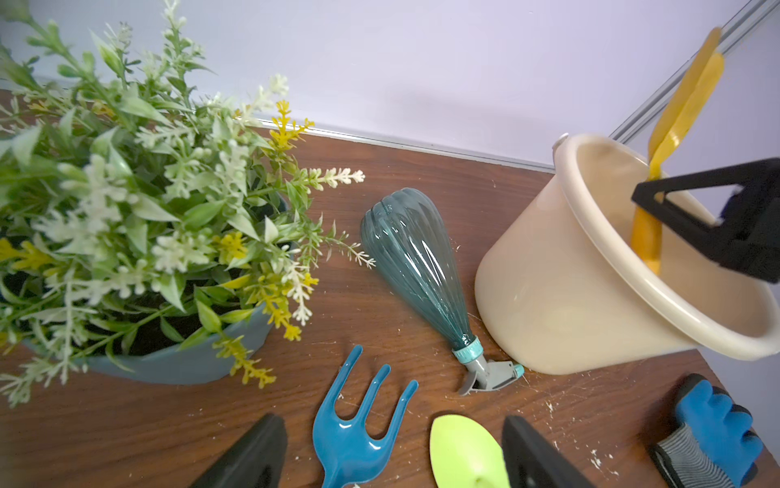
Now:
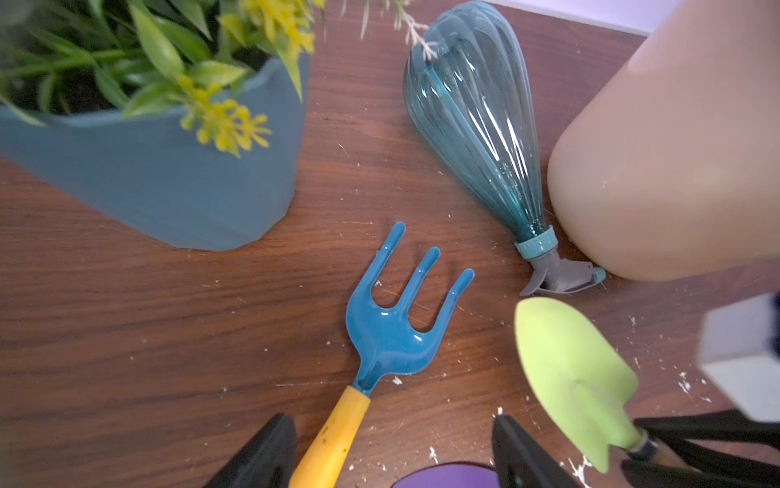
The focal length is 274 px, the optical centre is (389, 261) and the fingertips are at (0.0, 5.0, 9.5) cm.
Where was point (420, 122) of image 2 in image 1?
[373, 258]
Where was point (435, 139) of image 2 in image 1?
[384, 273]
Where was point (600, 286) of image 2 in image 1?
[522, 380]
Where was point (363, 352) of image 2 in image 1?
[326, 464]
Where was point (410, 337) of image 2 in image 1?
[366, 445]
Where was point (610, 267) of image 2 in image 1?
[527, 364]
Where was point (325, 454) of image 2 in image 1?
out of view
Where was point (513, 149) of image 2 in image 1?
[441, 283]
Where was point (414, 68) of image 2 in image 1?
[367, 224]
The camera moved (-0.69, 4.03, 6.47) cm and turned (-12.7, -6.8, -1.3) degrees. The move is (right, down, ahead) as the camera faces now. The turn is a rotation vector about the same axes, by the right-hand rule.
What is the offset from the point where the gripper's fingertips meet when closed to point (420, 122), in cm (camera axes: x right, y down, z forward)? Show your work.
Same point in image 1: (373, 258)
Lens distortion: small, but non-square pixels can throw off triangulation
Estimated depth ~ 22.7 cm
Right of the camera ~ 2.5 cm
Down from the camera ~ -10.9 cm
Offset = (right, down, depth) - fingertips = (2.5, -10.9, 22.7) - (0.0, 5.0, 9.5) = (2.5, -15.9, 13.2) cm
If I closed now, would that point be between the fingertips? no
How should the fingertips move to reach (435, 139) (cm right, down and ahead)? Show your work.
Same point in image 1: (384, 273)
Lens distortion: small, but non-square pixels can throw off triangulation
Estimated depth ~ 22.6 cm
Right of the camera ~ 3.8 cm
Down from the camera ~ -9.5 cm
Offset = (right, down, depth) - fingertips = (3.8, -9.5, 22.6) - (0.0, 5.0, 9.5) = (3.8, -14.5, 13.1) cm
If I closed now, would that point be between the fingertips? no
